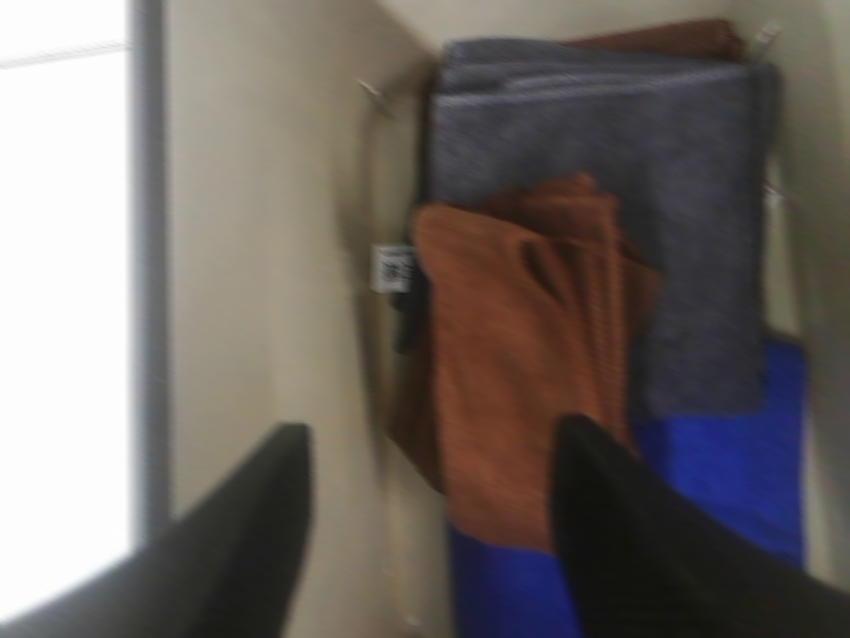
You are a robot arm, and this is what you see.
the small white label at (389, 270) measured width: 0.02 m
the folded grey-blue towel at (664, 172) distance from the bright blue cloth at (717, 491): 0.15 m
